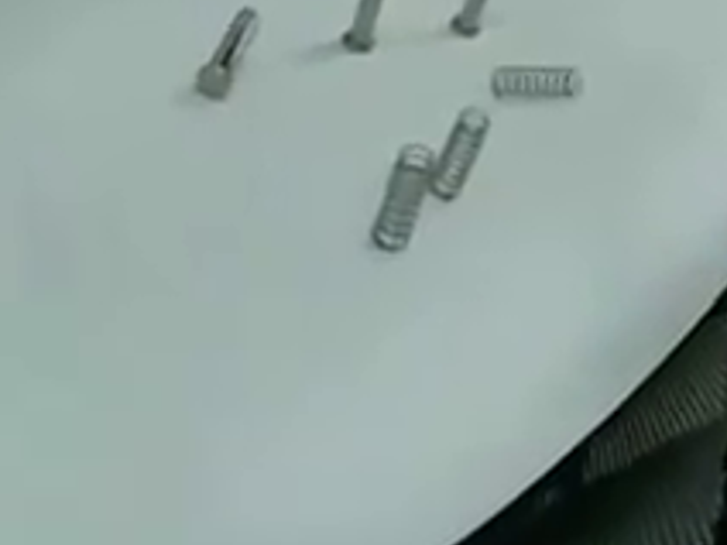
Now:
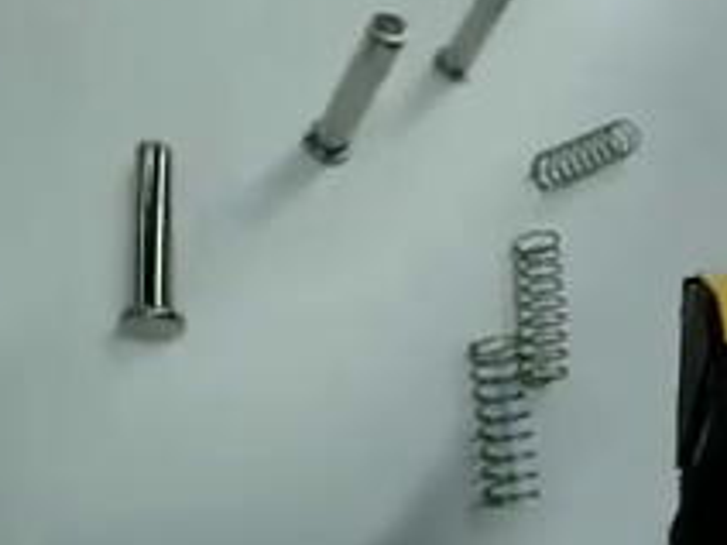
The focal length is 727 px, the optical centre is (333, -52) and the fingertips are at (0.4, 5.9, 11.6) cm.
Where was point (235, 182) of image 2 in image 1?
[293, 45]
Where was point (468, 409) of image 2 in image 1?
[385, 194]
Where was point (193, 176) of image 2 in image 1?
[268, 36]
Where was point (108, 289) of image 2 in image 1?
[191, 70]
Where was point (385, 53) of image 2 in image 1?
out of view
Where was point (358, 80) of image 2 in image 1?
out of view
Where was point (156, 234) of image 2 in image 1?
[234, 50]
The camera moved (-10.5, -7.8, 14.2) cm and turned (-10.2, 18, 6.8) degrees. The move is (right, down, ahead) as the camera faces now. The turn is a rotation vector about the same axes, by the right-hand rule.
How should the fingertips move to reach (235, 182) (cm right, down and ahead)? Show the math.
Match in image 1: (293, 45)
Lens distortion: small
With the camera's turn undone = (293, 45) rotated by (10.2, -18, -6.8) degrees = (58, -65)
Disparity in y = -65 - 182 = -247 px
Pixels from centre = -65 - (-52) = -13 px
Depth = (focal length * move down - pixels from centre * move ahead) / disparity = (727 * (-7.8) - (-13) * 14.2) / (-247) = (-5670.6 - (-184.6)) / (-247) = -5486 / (-247) = 22.2 cm
Right of the camera: about -3.1 cm
Down from the camera: about 7.5 cm
Offset = (right, down, depth) - fingertips = (-3.1, 7.5, 22.2) - (0.4, 5.9, 11.6) = (-3.5, 1.6, 10.6) cm
Between the fingers? no
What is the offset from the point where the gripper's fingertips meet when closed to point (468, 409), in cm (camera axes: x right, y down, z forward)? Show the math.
Match in image 1: (385, 194)
Lens distortion: too large to triangulate
Depth by eye: about 17.6 cm
Right of the camera: about 3.9 cm
Down from the camera: about 13.3 cm
Offset = (right, down, depth) - fingertips = (3.9, 13.3, 17.6) - (0.4, 5.9, 11.6) = (3.5, 7.4, 6.0) cm
Between the fingers? no
